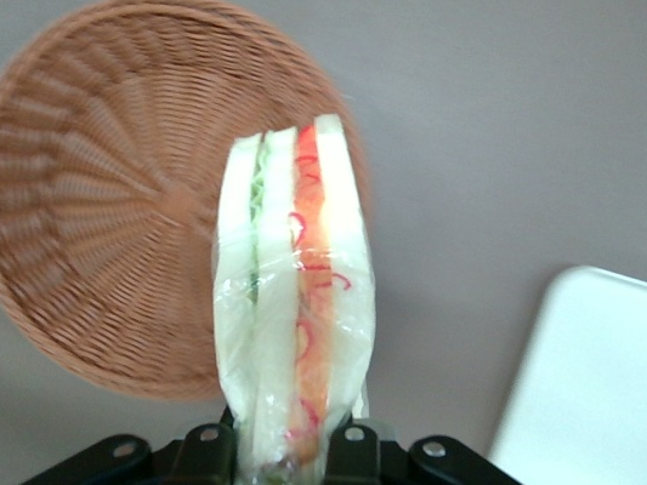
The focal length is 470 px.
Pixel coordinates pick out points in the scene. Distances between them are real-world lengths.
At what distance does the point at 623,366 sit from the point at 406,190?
0.24m

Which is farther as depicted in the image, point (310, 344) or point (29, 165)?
point (29, 165)

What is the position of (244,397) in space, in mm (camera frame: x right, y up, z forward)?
(-22, -43, 131)

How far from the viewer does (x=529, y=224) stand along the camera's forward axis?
0.39 m

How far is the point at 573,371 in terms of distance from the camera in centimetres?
40.0

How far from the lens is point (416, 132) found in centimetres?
38.4

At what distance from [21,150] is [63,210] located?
0.176 ft

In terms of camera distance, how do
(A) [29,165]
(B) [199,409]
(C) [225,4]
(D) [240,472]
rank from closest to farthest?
(D) [240,472]
(C) [225,4]
(A) [29,165]
(B) [199,409]

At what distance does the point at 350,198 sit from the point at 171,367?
0.884 feet

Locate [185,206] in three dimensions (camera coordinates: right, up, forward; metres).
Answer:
(-0.111, 0.029, 0.380)

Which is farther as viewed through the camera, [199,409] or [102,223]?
[199,409]

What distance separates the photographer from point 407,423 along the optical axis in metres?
0.41

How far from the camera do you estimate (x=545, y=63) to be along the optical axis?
1.234ft

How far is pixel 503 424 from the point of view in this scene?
40.7 centimetres

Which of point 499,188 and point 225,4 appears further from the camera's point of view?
point 499,188

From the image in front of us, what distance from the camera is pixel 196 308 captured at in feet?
1.27

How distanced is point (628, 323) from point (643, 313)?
0.050 feet

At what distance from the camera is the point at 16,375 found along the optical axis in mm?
414

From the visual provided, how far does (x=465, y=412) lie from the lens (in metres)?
0.41

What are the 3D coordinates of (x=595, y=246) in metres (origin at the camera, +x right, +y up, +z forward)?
(0.229, -0.004, 0.391)

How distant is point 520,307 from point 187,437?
0.35m

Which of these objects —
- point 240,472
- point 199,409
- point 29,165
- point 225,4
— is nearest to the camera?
point 240,472

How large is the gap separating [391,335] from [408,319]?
0.02 metres
